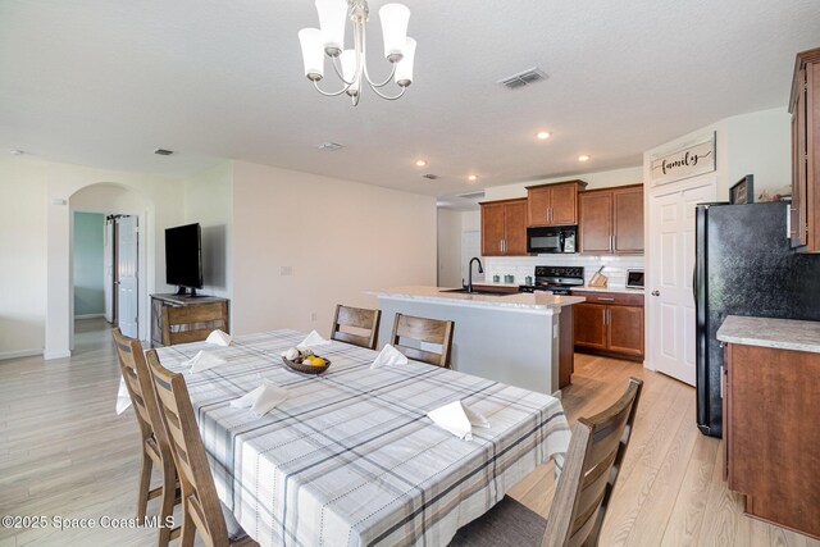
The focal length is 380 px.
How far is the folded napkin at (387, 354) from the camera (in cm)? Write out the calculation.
Endpoints: (370, 365), (408, 360)
True span ≈ 19.3 cm
Apparent span = √((408 - 370)² + (365 - 360)²) = 38 px
Distance from the camera = focal length · true span / apparent span = 380 · 19.3 / 38 = 193.0 cm
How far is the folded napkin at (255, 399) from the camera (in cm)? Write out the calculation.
Endpoints: (230, 405), (287, 393)
True span ≈ 20.6 cm
Apparent span = √((287 - 230)² + (405 - 393)²) = 58 px
Distance from the camera = focal length · true span / apparent span = 380 · 20.6 / 58 = 135.0 cm
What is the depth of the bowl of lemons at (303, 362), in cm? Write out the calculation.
Endpoints: (281, 356), (330, 365)
True span ≈ 22.8 cm
Apparent span = √((330 - 281)² + (365 - 356)²) = 50 px
Distance from the camera = focal length · true span / apparent span = 380 · 22.8 / 50 = 173.3 cm
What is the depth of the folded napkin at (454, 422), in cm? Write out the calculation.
Endpoints: (427, 413), (489, 426)
True span ≈ 19.9 cm
Apparent span = √((489 - 427)² + (426 - 413)²) = 63 px
Distance from the camera = focal length · true span / apparent span = 380 · 19.9 / 63 = 120.0 cm
